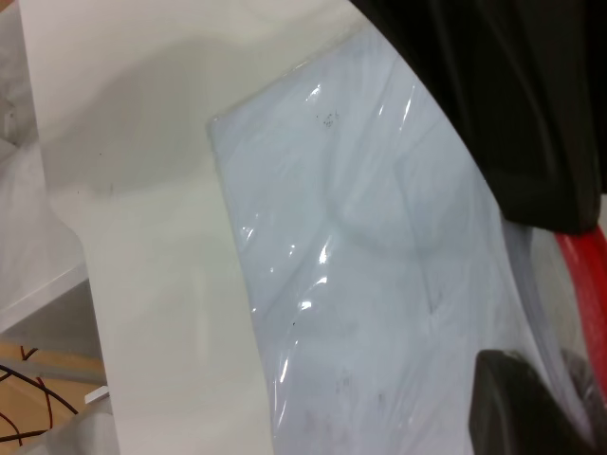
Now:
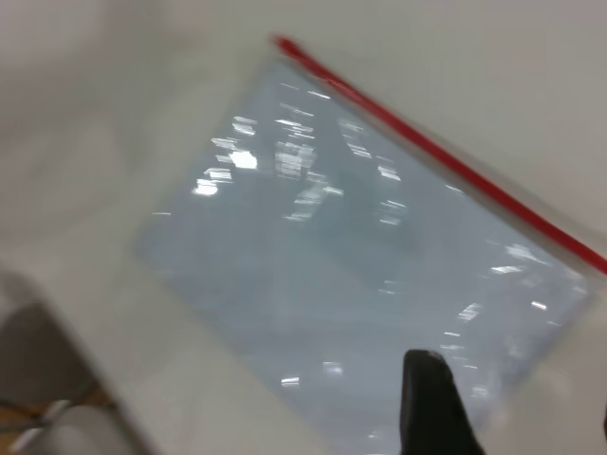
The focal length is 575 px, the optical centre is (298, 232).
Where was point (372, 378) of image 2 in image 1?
out of view
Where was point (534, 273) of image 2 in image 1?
out of view
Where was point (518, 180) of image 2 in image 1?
out of view
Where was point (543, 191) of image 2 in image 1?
out of view
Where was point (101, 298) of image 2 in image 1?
[164, 287]
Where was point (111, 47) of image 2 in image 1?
out of view
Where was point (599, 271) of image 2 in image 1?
out of view
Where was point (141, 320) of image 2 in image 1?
[203, 338]
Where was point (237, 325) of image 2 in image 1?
[330, 401]
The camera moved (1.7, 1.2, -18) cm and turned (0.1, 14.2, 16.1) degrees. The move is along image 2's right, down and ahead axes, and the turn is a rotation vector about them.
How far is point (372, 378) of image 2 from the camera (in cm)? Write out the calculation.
In image 1: out of view, so can't triangulate
Depth ≈ 42.9 cm
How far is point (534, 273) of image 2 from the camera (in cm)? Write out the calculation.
In image 1: out of view, so can't triangulate
Depth ≈ 40.2 cm
